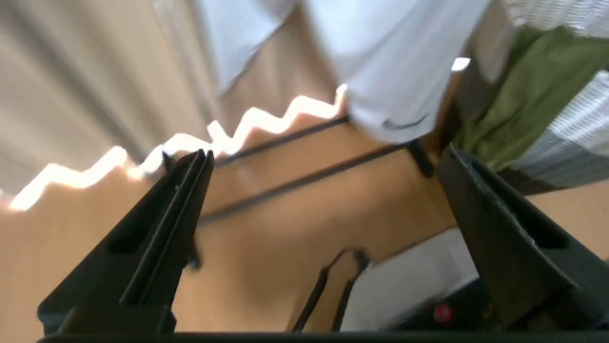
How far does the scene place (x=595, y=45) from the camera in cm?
51.7

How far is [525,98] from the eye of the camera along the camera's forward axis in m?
0.61

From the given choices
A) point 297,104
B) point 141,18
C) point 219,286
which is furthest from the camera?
point 297,104

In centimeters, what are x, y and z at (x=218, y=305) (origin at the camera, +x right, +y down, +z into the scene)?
(-21.4, 35.2, 80.3)

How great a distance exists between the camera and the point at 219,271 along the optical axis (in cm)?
84.1

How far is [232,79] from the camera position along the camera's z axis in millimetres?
758

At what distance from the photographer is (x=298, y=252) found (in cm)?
86.5

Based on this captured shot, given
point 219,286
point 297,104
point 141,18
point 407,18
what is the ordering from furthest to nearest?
point 297,104 → point 219,286 → point 141,18 → point 407,18

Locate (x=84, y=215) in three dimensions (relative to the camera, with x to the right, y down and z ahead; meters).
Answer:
(-0.634, 0.132, 0.899)

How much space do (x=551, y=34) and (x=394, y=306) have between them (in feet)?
1.88

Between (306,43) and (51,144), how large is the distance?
710 mm

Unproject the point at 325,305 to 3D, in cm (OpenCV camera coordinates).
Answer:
(6.6, 35.0, 80.1)

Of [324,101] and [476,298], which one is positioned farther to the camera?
[324,101]

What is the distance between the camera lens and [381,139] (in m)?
0.78

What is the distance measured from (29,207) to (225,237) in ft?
1.96

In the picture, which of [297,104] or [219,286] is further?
[297,104]

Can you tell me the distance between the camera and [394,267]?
1.952 ft

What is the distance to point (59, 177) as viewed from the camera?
37.18 inches

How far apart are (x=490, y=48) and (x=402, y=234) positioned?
0.52m

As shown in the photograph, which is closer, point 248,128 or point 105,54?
point 105,54

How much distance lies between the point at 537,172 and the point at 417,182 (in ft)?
0.99

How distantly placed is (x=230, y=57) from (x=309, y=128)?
0.40 meters

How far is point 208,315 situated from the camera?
0.79m
